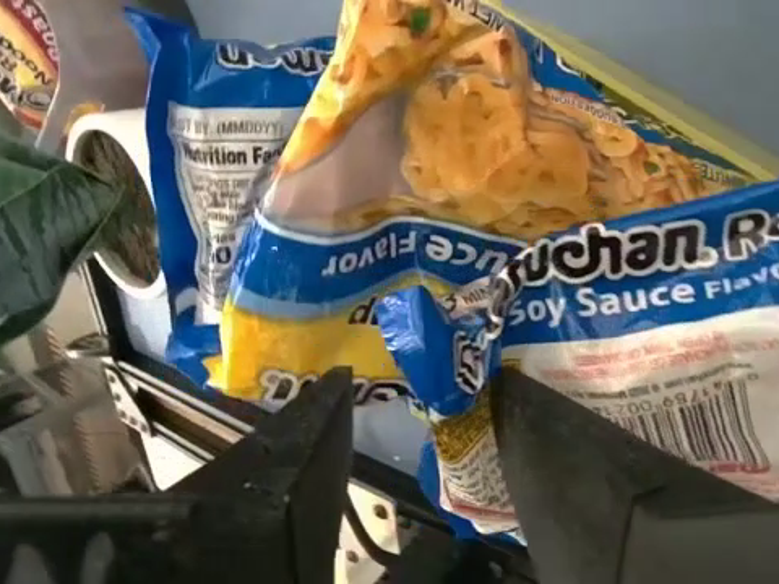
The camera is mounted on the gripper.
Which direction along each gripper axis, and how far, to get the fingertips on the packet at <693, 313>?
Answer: 4.9 cm to the right, 1.9 cm up and 0.6 cm back
